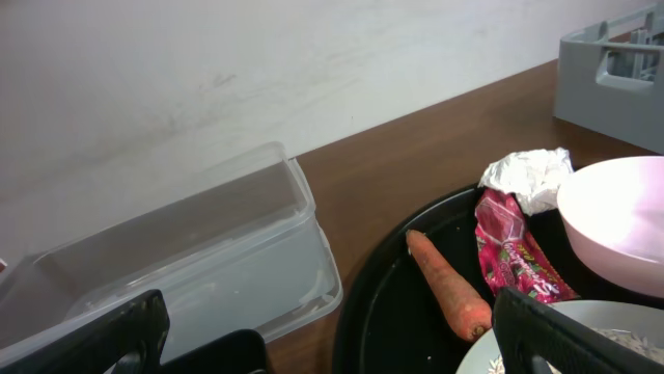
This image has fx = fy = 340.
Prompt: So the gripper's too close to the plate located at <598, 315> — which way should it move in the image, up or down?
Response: up

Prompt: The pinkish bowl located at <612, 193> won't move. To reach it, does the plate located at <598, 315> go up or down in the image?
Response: up

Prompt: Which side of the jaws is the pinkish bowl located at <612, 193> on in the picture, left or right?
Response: right

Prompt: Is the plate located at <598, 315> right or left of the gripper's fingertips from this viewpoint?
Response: right

